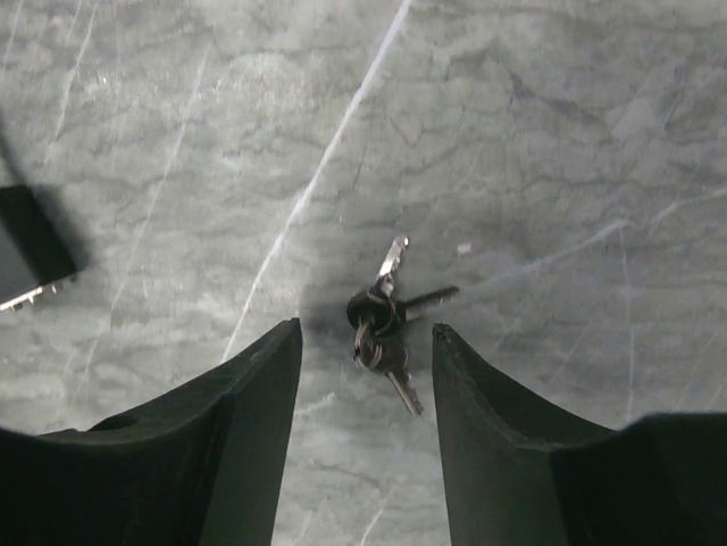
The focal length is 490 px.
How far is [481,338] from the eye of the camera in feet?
0.511

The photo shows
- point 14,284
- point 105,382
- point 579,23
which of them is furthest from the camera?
point 105,382

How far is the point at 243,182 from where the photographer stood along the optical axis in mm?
148

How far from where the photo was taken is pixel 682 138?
0.131m

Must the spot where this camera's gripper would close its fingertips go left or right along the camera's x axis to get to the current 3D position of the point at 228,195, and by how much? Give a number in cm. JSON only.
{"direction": "left", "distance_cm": 4.1}

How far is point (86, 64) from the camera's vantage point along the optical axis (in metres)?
0.143

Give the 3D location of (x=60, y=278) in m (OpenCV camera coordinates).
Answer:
(-0.092, 0.002, 0.153)

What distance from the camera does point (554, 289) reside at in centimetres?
14.8

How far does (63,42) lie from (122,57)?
1.7 cm

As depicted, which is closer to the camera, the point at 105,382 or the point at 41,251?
the point at 41,251

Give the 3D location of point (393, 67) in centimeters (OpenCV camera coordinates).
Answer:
(0.8, -5.6, 13.4)

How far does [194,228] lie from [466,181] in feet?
0.275

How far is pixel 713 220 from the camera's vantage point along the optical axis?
0.137 metres

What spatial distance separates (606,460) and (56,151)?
168 millimetres

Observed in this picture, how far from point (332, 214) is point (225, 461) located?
0.276 feet

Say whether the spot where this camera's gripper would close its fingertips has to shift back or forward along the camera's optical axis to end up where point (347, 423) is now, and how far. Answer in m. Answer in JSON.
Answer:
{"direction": "forward", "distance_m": 0.022}

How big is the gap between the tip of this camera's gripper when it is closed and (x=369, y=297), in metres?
0.012

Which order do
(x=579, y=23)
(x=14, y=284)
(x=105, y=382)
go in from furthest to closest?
(x=105, y=382) > (x=14, y=284) > (x=579, y=23)

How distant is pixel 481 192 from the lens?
0.142 m

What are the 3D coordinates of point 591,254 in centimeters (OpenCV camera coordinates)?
(6.8, -0.6, 14.4)

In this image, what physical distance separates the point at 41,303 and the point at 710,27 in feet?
0.709

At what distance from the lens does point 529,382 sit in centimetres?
15.9

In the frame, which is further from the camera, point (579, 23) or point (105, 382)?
point (105, 382)

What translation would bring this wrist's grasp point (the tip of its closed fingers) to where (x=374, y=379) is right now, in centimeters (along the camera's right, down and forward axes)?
(0.4, 1.7, 1.5)

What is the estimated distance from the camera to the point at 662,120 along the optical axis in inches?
5.14

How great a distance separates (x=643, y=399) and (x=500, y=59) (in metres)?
0.116
